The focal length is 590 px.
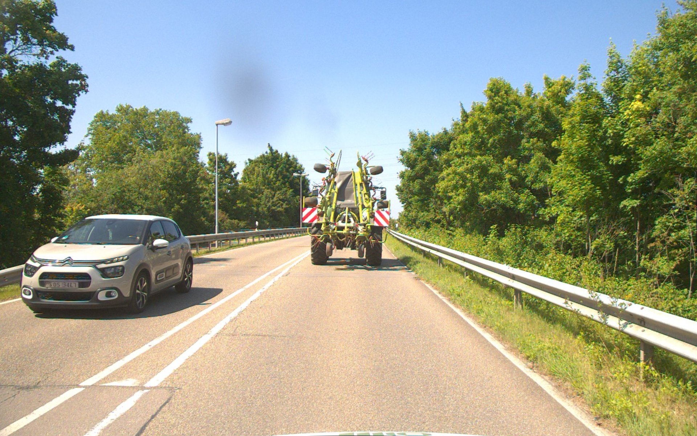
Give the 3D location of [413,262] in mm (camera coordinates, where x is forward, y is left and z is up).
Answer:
(18466, -1868, -1452)

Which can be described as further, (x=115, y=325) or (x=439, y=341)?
(x=115, y=325)

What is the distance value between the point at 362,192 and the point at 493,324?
31.0 ft

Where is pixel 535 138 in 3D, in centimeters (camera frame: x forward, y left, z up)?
(3008, -930, 373)

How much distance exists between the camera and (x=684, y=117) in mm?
13156

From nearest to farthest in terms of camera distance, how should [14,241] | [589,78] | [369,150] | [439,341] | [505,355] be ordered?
[505,355] < [439,341] < [369,150] < [589,78] < [14,241]

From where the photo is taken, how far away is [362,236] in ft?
55.8

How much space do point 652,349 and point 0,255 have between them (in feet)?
66.9

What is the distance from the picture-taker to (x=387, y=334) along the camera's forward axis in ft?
25.0

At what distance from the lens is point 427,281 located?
46.3 ft

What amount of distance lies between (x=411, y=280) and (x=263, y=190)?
63677mm

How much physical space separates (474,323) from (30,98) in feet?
51.7

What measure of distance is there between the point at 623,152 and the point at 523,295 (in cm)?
1249

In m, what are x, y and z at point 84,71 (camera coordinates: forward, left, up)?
(19.89, 9.15, 4.62)

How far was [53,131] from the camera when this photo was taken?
2065 cm

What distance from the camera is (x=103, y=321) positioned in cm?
837

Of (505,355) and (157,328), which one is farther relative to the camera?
(157,328)

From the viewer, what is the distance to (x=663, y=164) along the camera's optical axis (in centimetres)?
1477

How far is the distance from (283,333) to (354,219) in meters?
9.64

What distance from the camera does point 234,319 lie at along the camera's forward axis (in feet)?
28.5

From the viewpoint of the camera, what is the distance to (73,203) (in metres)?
29.0

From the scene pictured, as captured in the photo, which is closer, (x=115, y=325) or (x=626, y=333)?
(x=626, y=333)

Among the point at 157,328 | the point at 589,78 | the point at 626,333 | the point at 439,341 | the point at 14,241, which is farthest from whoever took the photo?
the point at 14,241
